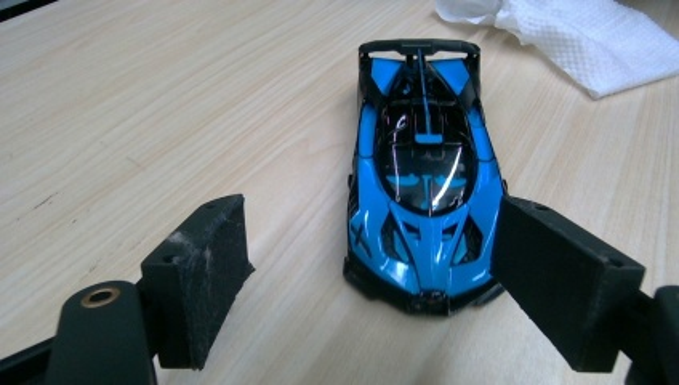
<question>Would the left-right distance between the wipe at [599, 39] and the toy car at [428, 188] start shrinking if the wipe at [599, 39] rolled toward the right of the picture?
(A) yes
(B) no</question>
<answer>B</answer>
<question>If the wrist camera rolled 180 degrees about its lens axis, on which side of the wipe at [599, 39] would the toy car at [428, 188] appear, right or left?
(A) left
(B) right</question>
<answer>B</answer>
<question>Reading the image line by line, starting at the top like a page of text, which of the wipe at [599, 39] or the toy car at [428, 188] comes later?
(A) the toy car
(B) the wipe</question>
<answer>A</answer>
